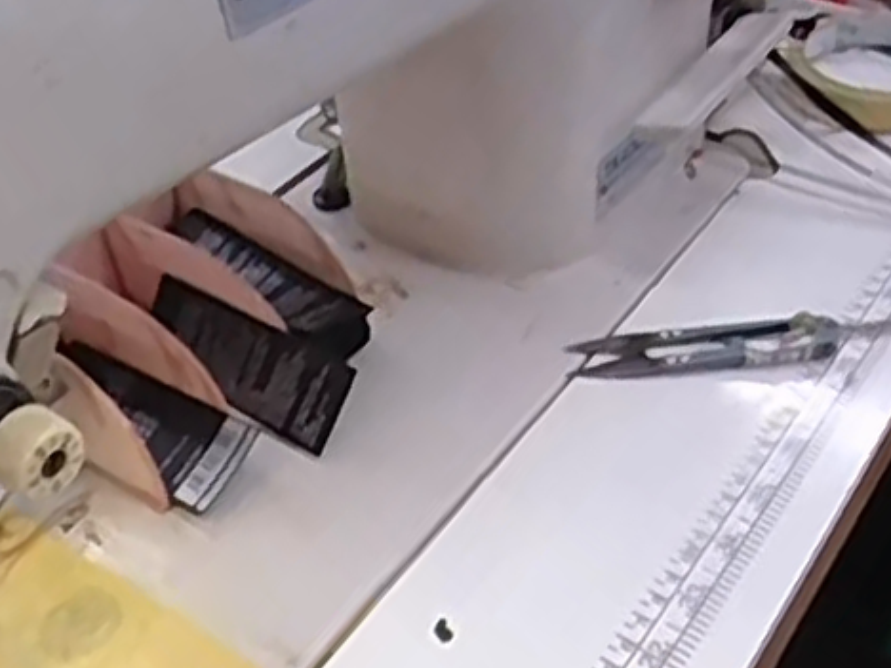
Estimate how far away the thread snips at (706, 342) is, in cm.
46.1
